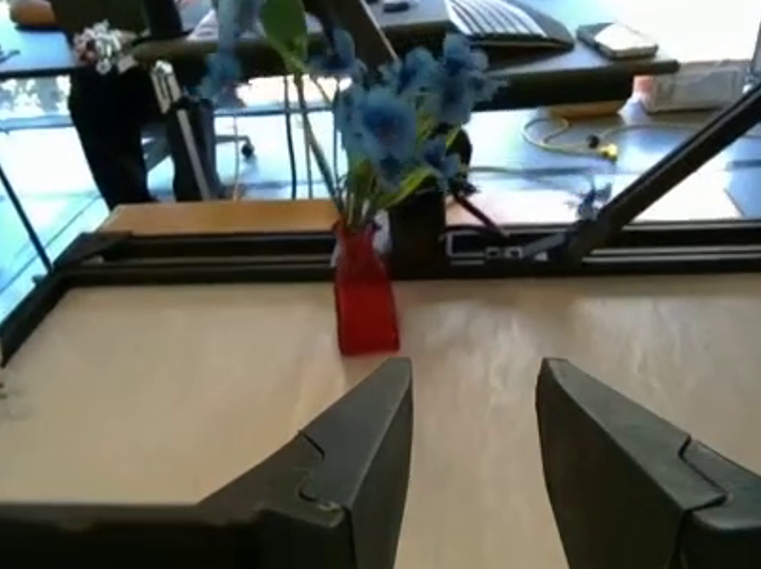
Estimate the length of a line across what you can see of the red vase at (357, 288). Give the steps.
True size: about 4.8 cm
Endpoints: (334, 291), (391, 286)
Size in the image = sqrt((391 - 334)^2 + (291 - 286)^2) = 57 px
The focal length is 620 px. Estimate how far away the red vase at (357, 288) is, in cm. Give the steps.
Depth = focal length * true size / size in the image = 620 * 4.8 / 57 = 52.2 cm
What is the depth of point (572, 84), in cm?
89.1
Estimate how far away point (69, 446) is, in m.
0.455
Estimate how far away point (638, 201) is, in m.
0.540
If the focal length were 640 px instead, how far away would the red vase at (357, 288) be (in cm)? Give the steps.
Depth = focal length * true size / size in the image = 640 * 4.8 / 57 = 53.9 cm
